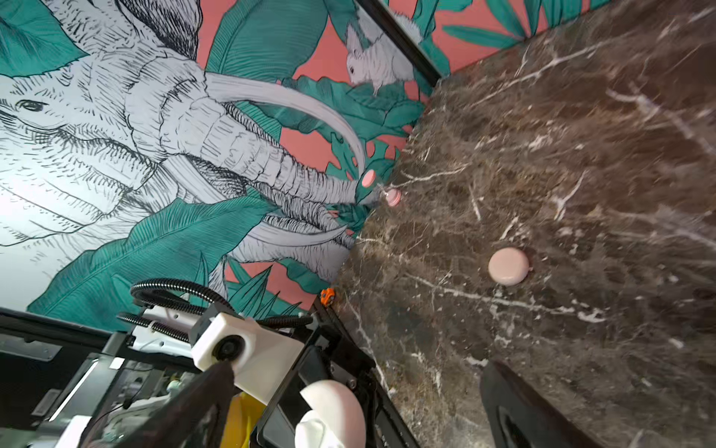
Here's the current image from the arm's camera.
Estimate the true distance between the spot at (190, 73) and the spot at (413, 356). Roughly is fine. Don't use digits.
Seventy-one centimetres
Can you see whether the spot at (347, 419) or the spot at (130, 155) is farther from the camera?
The spot at (130, 155)
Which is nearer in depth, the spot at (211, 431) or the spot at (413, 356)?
The spot at (211, 431)
